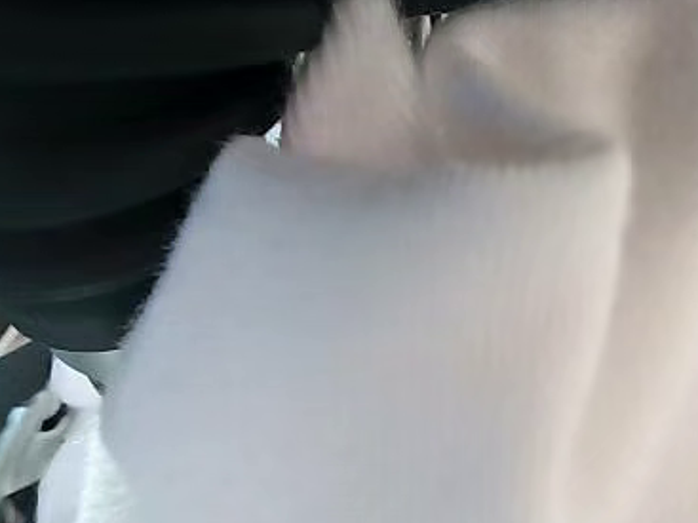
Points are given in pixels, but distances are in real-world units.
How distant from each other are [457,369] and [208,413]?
1.13 inches

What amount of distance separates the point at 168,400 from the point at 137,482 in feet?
0.036

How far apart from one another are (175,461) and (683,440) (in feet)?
0.202

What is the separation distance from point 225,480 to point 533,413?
1.40 inches

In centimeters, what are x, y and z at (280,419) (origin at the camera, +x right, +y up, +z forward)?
(-0.8, -1.8, 6.7)

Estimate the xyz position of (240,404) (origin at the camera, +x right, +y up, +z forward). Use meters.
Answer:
(-0.012, -0.016, 0.068)

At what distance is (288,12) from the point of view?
5.8 centimetres

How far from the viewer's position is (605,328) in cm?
6.5

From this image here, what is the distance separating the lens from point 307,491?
6.6 cm

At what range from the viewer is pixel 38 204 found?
0.213 feet

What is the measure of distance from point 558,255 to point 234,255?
0.115 feet

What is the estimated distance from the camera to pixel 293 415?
0.219 ft

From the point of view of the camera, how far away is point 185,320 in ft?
0.230

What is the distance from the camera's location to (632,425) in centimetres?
6.7

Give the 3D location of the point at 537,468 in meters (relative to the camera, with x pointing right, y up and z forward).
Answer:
(0.020, -0.022, 0.062)

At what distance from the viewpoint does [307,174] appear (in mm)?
68

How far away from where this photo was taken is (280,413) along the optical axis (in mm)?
67
